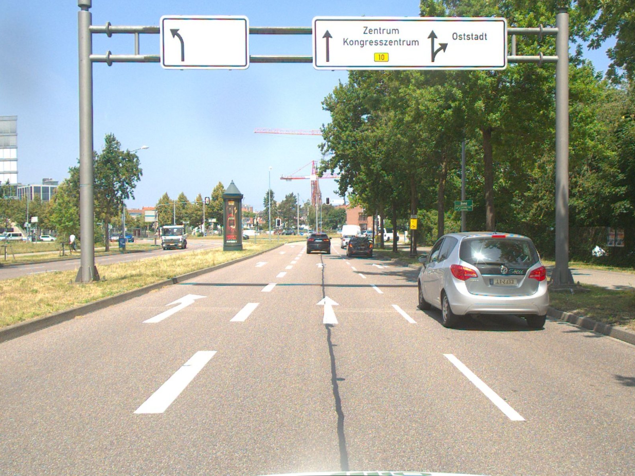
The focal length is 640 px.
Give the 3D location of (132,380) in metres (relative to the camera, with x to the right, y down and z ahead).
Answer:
(-1.95, 1.43, 6.86)

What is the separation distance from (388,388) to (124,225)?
6378 centimetres

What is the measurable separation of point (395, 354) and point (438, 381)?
154 cm

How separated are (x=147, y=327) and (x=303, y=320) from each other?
2.68 meters

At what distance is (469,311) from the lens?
981 centimetres

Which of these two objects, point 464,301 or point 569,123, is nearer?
point 464,301

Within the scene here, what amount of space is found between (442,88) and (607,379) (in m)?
14.2

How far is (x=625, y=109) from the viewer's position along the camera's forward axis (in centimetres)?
2831

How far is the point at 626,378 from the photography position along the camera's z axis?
6869mm

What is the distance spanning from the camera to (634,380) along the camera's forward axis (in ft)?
22.0

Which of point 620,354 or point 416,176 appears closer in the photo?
point 620,354

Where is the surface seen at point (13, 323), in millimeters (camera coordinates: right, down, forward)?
(-4474, 1193, 9657)

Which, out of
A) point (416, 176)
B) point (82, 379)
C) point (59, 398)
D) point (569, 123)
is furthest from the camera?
point (416, 176)

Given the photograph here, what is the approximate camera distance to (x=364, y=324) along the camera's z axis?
1087cm

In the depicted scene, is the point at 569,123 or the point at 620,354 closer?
the point at 620,354

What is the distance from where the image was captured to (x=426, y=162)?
3269cm

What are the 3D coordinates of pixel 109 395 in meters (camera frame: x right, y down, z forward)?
(-1.95, 1.41, 6.11)

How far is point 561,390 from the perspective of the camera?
251 inches

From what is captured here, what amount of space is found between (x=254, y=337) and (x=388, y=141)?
97.2 feet

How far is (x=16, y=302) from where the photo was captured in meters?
12.4

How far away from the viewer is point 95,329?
10269mm

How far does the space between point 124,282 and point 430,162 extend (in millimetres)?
19582

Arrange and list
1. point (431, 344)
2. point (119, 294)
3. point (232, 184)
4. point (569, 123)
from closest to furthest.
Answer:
point (431, 344) < point (119, 294) < point (569, 123) < point (232, 184)
